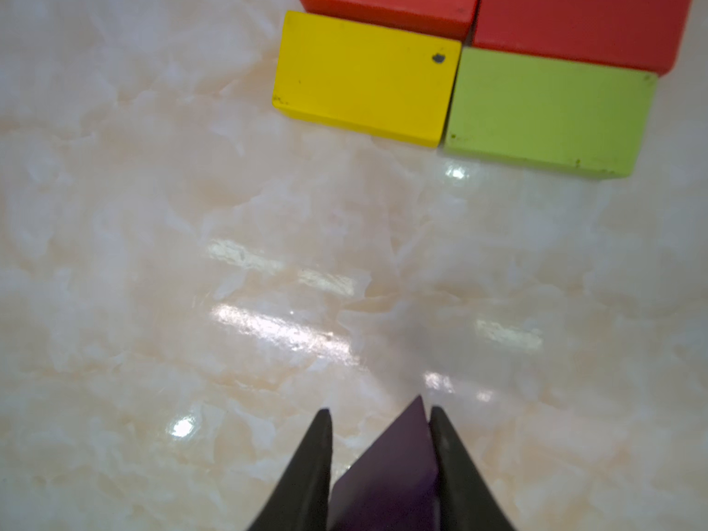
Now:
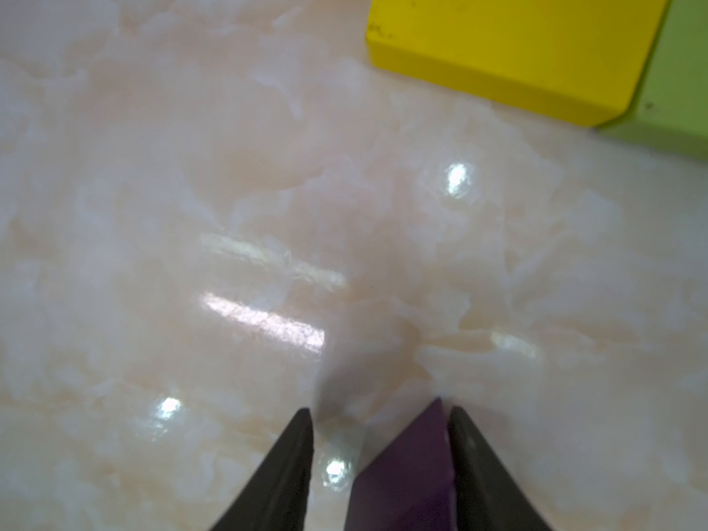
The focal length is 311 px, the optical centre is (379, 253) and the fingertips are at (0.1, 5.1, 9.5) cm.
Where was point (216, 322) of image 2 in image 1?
[196, 304]
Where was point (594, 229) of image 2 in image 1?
[450, 218]
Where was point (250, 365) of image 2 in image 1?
[222, 334]
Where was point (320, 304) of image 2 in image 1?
[267, 285]
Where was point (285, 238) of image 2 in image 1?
[239, 240]
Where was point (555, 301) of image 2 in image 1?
[429, 271]
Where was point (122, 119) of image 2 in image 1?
[123, 164]
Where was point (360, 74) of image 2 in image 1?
[282, 123]
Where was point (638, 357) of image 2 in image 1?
[492, 308]
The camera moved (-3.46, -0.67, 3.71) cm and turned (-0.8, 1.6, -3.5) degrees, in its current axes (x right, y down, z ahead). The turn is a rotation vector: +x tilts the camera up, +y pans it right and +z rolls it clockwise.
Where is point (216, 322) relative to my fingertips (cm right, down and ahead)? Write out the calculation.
In image 1: (196, 304)
Lens distortion: small
Corrected for the turn = (196, 304) rotated by (0.8, -1.6, 3.5) degrees = (182, 289)
Parallax in x = 182 − 216 = -34 px
Pixels from centre = 182 − 379 = -197 px
Depth = (focal length × move right − pixels from centre × move ahead) ÷ parallax = (311 × (-3.46) − (-197) × 3.71) ÷ (-34) = (-1076.06 − (-730.87)) ÷ (-34) = -345.19 ÷ (-34) = 10.2 cm
Right of the camera ≈ -5.3 cm
Down from the camera ≈ 2.1 cm
From the fingertips = (right, down, depth) − fingertips = (-5.3, 2.1, 10.2) − (0.1, 5.1, 9.5) = (-5.4, -3.0, 0.7) cm
If I closed now, would that point be between the fingertips? no
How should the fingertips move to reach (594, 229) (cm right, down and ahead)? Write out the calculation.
In image 1: (450, 218)
Lens distortion: small
Corrected for the turn = (450, 218) rotated by (0.8, -1.6, 3.5) degrees = (443, 218)
Parallax in x = 443 − 594 = -151 px
Pixels from centre = 443 − 379 = 64 px
Depth = (focal length × move right − pixels from centre × move ahead) ÷ parallax = (311 × (-3.46) − 64 × 3.71) ÷ (-151) = (-1076.06 − 237.44) ÷ (-151) = -1313.5 ÷ (-151) = 8.7 cm
Right of the camera = (x − centre x) × depth ÷ focal length = (594 − 379) × 8.7 ÷ 311 = 6.0 cm
Down from the camera = (y − centre y) × depth ÷ focal length = (229 − 253) × 8.7 ÷ 311 = -0.7 cm
From the fingertips = (right, down, depth) − fingertips = (6.0, -0.7, 8.7) − (0.1, 5.1, 9.5) = (5.9, -5.8, -0.8) cm
If I closed now, would that point be between the fingertips? no
